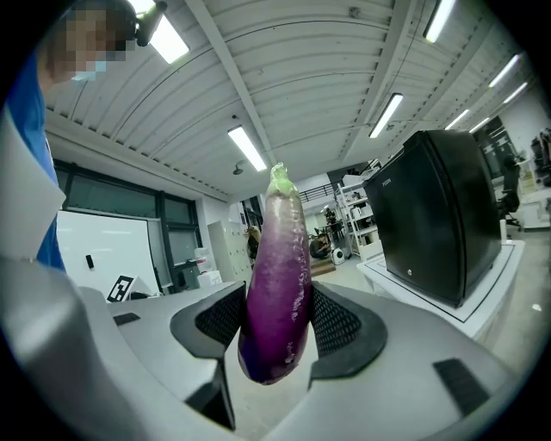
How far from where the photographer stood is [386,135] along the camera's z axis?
265.3cm

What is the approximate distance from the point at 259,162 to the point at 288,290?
2508mm

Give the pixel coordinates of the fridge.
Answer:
(434, 215)

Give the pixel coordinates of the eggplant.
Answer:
[278, 289]

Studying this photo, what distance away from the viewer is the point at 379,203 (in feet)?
1.597

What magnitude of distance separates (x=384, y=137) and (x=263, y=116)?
11.449ft

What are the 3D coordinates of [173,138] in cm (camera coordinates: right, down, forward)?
(-159.5, -122.4, 147.3)

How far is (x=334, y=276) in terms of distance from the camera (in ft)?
8.271

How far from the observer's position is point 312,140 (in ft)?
8.540

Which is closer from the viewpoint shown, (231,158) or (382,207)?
(382,207)

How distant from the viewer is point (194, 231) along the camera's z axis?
2.871 metres

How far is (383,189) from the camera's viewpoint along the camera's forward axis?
0.425m

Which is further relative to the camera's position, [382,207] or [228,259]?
[228,259]

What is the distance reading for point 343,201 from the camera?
3.358 meters

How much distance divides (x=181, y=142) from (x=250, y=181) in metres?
2.266

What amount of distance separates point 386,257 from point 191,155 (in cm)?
291.2

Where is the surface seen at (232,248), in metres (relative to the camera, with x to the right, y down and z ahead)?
(-1.076, 0.708, 2.949)

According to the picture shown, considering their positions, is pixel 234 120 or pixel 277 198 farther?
pixel 234 120

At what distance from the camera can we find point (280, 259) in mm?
83
